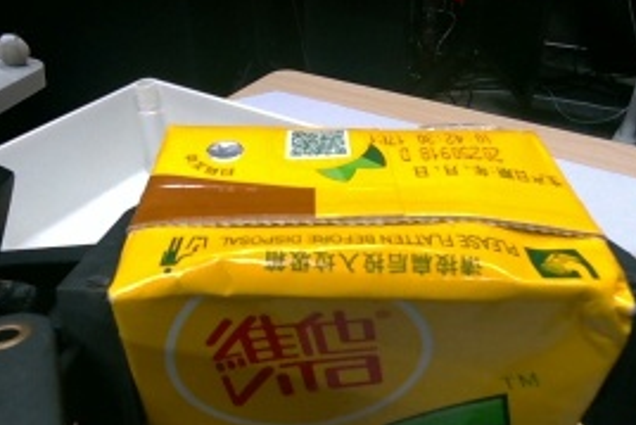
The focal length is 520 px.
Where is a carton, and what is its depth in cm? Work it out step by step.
Position in the image: (366, 305)
Edges: (110, 303), (634, 303)
Size in pixels = 634 - 110 = 524 px
Actual size ≈ 5.6 cm
Distance from the camera = focal length × actual size / size in pixels = 520 × 5.6 / 524 = 5.6 cm
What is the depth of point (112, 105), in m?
0.427
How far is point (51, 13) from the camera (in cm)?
121.3
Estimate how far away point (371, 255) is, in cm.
5.5
